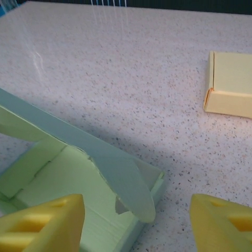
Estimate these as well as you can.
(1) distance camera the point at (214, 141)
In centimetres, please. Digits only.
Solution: 26.6
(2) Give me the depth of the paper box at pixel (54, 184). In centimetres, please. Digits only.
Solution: 25.0
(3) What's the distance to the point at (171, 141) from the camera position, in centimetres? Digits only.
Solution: 27.4
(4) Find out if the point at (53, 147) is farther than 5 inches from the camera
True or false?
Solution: True
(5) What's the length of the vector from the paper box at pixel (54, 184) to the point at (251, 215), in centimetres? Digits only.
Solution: 22.7
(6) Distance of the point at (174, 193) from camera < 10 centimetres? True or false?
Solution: False
